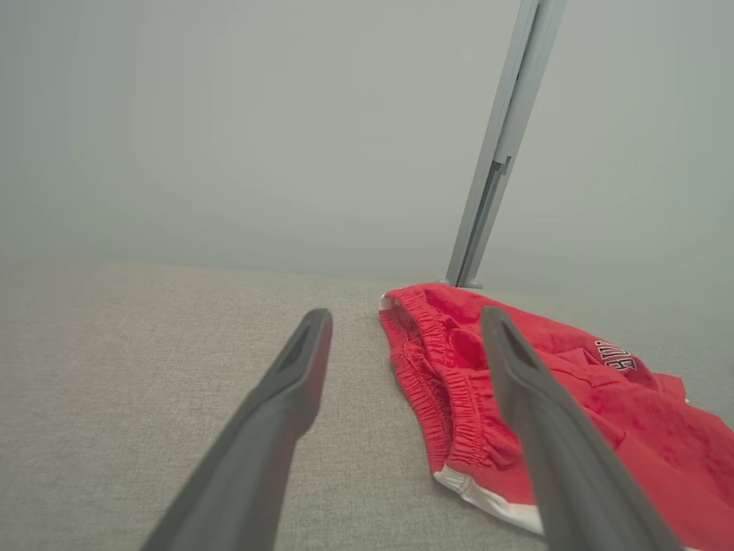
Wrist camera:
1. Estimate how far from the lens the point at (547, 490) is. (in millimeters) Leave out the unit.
62
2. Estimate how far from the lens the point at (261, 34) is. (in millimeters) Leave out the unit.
550
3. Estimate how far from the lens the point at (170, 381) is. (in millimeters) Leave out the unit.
264
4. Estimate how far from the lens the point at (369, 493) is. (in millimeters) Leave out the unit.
209
